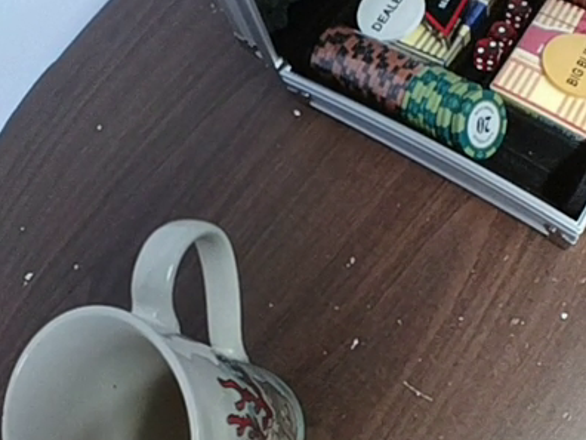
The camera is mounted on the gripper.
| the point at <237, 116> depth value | 13.9 inches |
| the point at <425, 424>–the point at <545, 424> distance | 2.5 inches |
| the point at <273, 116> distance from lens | 13.5 inches |
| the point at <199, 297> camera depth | 12.3 inches |
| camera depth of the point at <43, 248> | 14.7 inches |
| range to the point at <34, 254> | 14.8 inches |
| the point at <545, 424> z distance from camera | 8.7 inches |
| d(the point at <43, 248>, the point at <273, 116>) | 8.5 inches |
